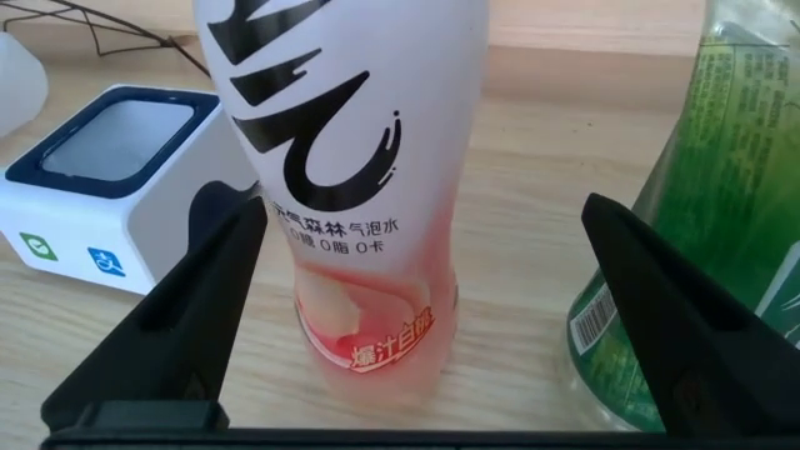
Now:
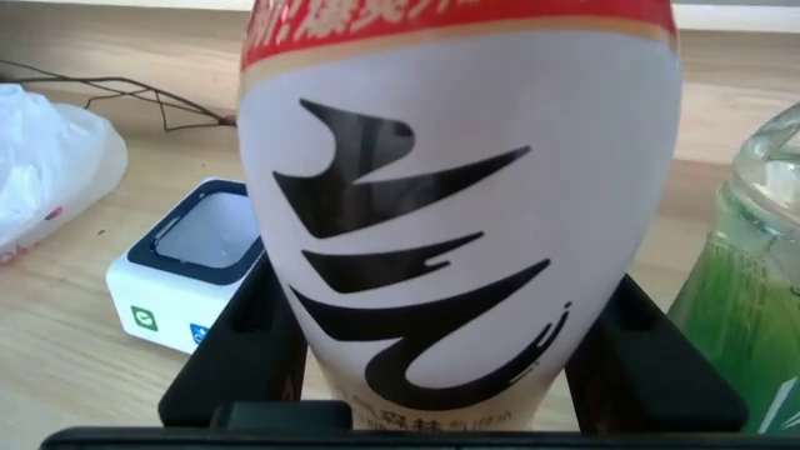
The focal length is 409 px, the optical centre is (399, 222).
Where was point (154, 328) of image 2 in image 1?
[53, 257]
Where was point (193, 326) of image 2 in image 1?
[92, 251]
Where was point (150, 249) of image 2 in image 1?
[36, 166]
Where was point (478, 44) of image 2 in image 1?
out of view
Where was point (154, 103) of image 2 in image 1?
[83, 24]
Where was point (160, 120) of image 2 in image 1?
[92, 44]
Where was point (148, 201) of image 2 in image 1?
hidden
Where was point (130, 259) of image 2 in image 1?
[9, 177]
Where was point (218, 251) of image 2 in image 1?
[116, 165]
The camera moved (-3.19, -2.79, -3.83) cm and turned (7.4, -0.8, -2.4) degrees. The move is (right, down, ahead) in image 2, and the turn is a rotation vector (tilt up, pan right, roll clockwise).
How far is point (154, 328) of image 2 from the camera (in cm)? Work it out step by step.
Match in image 1: (53, 257)
Lens distortion: small
With the camera's turn undone = (53, 257) rotated by (-7.4, 0.8, 2.4) degrees = (55, 296)
Shift in x = 55 − 154 = -99 px
Pixels from centre = 55 − 399 = -344 px
Depth = (focal length × move right − pixels from centre × move ahead) ÷ shift = (409 × (-3.19) − (-344) × (-3.83)) ÷ (-99) = (-1304.71 − 1317.52) ÷ (-99) = -2622.23 ÷ (-99) = 26.5 cm
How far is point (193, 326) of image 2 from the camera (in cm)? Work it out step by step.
Match in image 1: (92, 251)
Lens distortion: small
With the camera's turn undone = (92, 251) rotated by (-7.4, 0.8, 2.4) degrees = (94, 291)
Shift in x = 94 − 193 = -99 px
Pixels from centre = 94 − 399 = -305 px
Depth = (focal length × move right − pixels from centre × move ahead) ÷ shift = (409 × (-3.19) − (-305) × (-3.83)) ÷ (-99) = (-1304.71 − 1168.15) ÷ (-99) = -2472.86 ÷ (-99) = 25.0 cm
